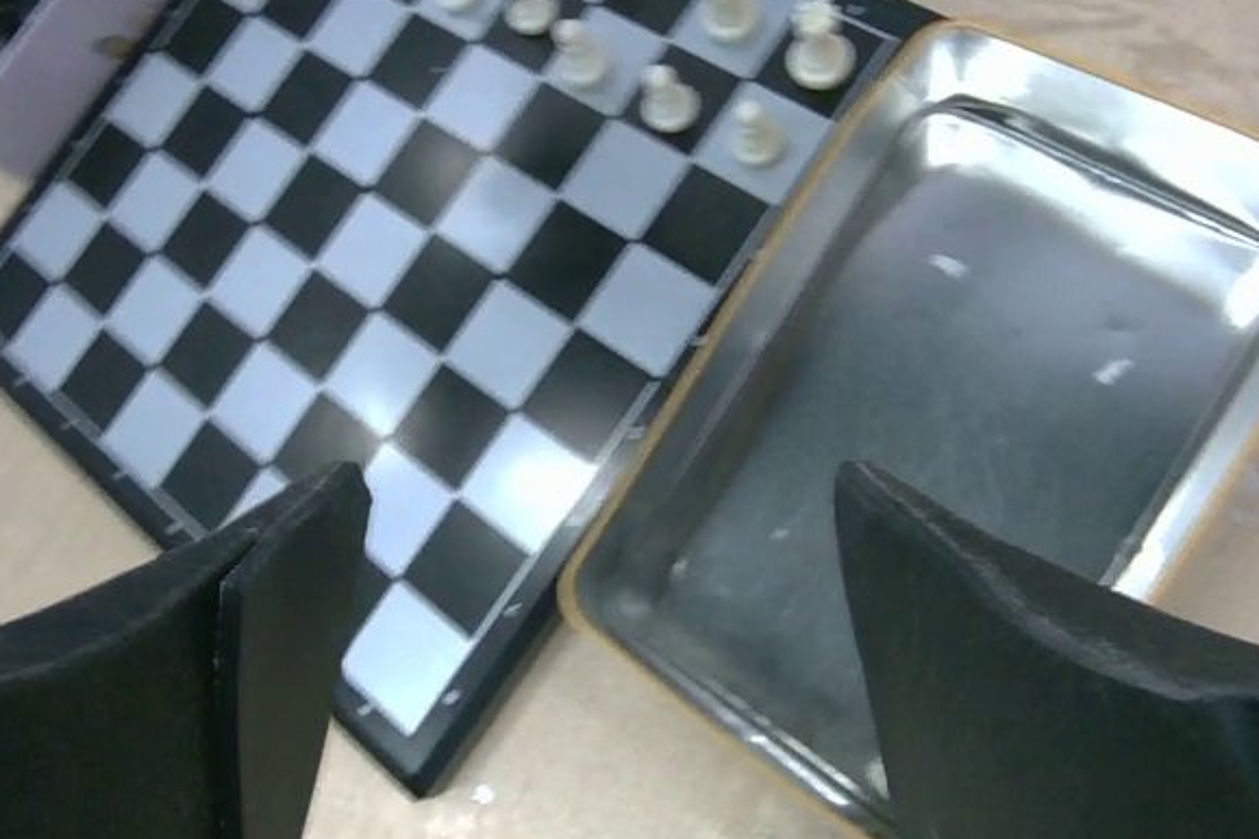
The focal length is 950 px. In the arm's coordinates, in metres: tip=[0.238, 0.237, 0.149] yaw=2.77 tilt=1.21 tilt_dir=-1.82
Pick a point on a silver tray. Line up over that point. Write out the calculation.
Silver tray: at (1036, 292)
Spot straight below the gripper: (746, 565)
Offset right in the image ~ 0.087 m
Offset up in the image ~ 0.075 m
Image right, in the arm's axes = (cos(yaw), sin(yaw)) = (cos(2.77), sin(2.77)) = (-0.932, 0.363)
Image up, in the arm's axes = (-sin(yaw), cos(yaw)) = (-0.363, -0.932)
Move = offset right * image right + offset up * image up = 0.087 * (-0.932, 0.363) + 0.075 * (-0.363, -0.932) = (-0.108, -0.038) m
New position = tip + move = (0.238, 0.237) + (-0.108, -0.038) = (0.130, 0.199) m
Distance to move = sqrt((-0.108)**2 + (-0.038)**2) = 0.114 m
Lined up before the move (within 0.02 m)? 0.114 >= 0.02, so no
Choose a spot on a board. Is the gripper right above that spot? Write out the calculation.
Board: at (364, 251)
Spot straight below the gripper: (746, 565)
Offset right in the image ~ -0.123 m
Offset up in the image ~ 0.108 m
Image right, in the arm's axes = (cos(yaw), sin(yaw)) = (cos(2.77), sin(2.77)) = (-0.932, 0.363)
Image up, in the arm's axes = (-sin(yaw), cos(yaw)) = (-0.363, -0.932)
Move = offset right * image right + offset up * image up = -0.123 * (-0.932, 0.363) + 0.108 * (-0.363, -0.932) = (0.075, -0.145) m
New position = tip + move = (0.238, 0.237) + (0.075, -0.145) = (0.313, 0.092) m
Distance to move = sqrt(0.075**2 + (-0.145)**2) = 0.163 m
Lined up (within 0.02 m)? 0.163 >= 0.02, so no
